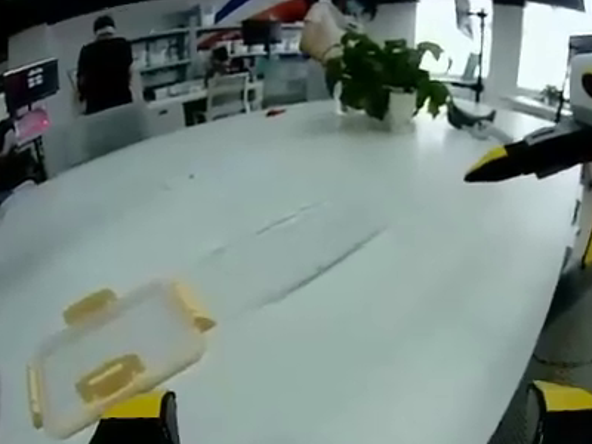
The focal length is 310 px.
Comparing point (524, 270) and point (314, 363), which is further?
point (524, 270)

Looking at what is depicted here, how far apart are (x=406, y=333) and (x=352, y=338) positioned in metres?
0.04

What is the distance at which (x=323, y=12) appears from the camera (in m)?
1.46

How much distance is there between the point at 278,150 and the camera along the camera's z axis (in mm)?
694

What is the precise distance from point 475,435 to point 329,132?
0.79 m

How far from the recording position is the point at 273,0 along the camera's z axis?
453.2 cm

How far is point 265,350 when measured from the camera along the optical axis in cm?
22.8

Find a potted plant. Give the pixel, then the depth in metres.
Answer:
(385,76), 0.733 metres

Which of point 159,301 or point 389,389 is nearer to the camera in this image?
point 389,389

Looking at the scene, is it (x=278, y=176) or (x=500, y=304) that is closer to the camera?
(x=500, y=304)

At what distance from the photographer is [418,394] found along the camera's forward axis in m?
0.18

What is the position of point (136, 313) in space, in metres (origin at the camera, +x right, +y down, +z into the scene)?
(-0.159, 0.083, 0.271)

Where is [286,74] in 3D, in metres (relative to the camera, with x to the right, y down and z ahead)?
(-0.154, -1.564, 3.102)

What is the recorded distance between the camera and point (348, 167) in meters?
0.56

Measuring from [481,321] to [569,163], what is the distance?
166mm

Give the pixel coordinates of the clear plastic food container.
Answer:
[116, 352]

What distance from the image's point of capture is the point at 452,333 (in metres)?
0.22

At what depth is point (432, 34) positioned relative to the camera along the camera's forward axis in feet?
14.45

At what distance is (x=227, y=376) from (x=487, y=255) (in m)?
0.29

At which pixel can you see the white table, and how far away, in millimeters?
(360, 290), 278 millimeters
